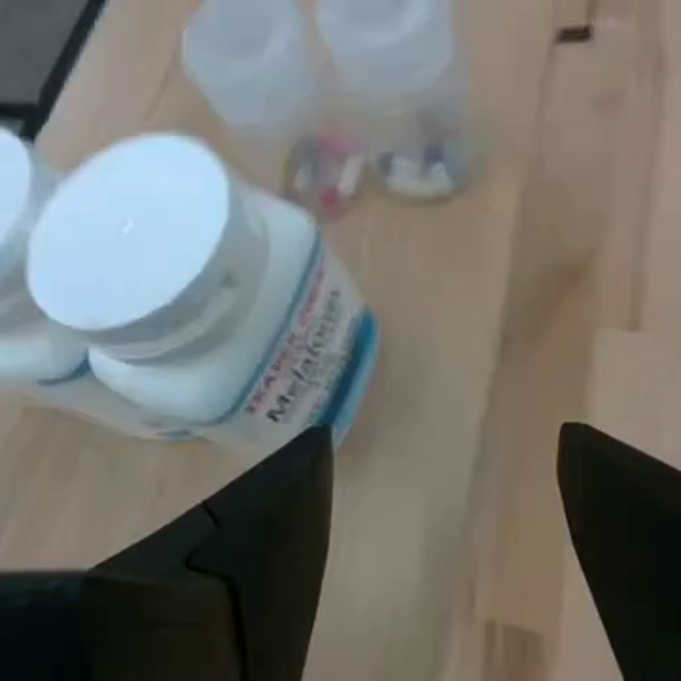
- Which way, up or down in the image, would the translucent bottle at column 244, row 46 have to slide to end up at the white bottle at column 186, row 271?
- down
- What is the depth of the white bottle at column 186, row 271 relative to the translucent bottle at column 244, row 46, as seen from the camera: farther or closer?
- closer
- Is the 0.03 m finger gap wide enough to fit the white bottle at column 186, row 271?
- no
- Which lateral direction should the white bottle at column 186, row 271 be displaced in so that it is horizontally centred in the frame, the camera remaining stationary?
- right
